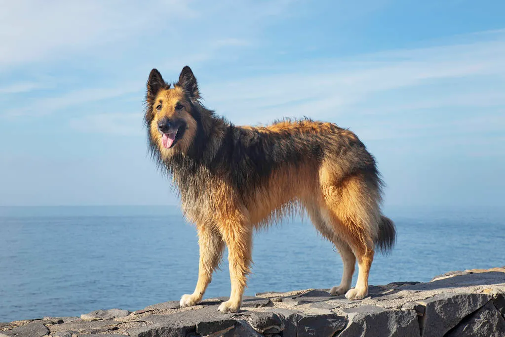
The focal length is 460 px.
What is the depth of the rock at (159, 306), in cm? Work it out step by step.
Endpoints: (142, 310), (179, 305)
True size: about 35.2 cm
Apparent size = sqrt((179 - 142)^2 + (310 - 305)^2) = 37 px
Distance = focal length * true size / apparent size = 460 * 35.2 / 37 = 437.6 cm
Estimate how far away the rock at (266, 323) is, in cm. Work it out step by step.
Endpoints: (249, 322), (283, 324)
True size: about 29.5 cm
Apparent size = sqrt((283 - 249)^2 + (324 - 322)^2) = 34 px
Distance = focal length * true size / apparent size = 460 * 29.5 / 34 = 399.1 cm
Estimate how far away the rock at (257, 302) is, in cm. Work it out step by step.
Endpoints: (242, 301), (270, 302)
True size: about 27.4 cm
Apparent size = sqrt((270 - 242)^2 + (302 - 301)^2) = 28 px
Distance = focal length * true size / apparent size = 460 * 27.4 / 28 = 450.1 cm
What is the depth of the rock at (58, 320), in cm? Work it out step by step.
Endpoints: (41, 320), (79, 320)
True size: about 33.4 cm
Apparent size = 79 - 41 = 38 px
Distance = focal length * true size / apparent size = 460 * 33.4 / 38 = 404.3 cm
